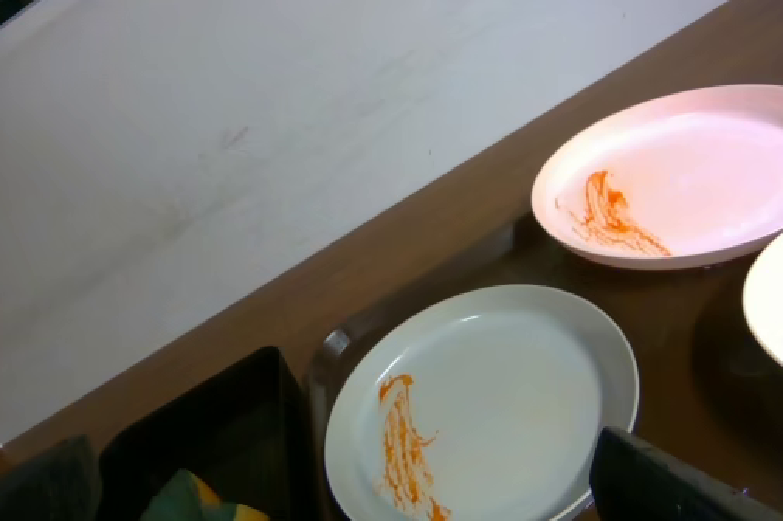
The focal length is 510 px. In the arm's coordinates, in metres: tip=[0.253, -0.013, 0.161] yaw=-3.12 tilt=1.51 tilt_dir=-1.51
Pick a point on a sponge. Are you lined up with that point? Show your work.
Sponge: at (200, 520)
Spot straight below the gripper: below the picture
Gap right in the picture: about -0.189 m
Gap up in the picture: about 0.134 m
Picture right, in the arm's axes = (cos(yaw), sin(yaw)) = (cos(-3.12), sin(-3.12)) = (-1.000, -0.022)
Picture up, in the arm's axes = (-sin(yaw), cos(yaw)) = (0.022, -1.000)
Move = gap right * picture right + gap up * picture up = -0.189 * (-1.000, -0.022) + 0.134 * (0.022, -1.000) = (0.192, -0.130) m
New position = tip + move = (0.253, -0.013) + (0.192, -0.130) = (0.445, -0.143) m
Distance to move = sqrt(0.192^2 + (-0.130)^2) = 0.232 m
Lined up (within 0.02 m)? 0.232 >= 0.02, so no
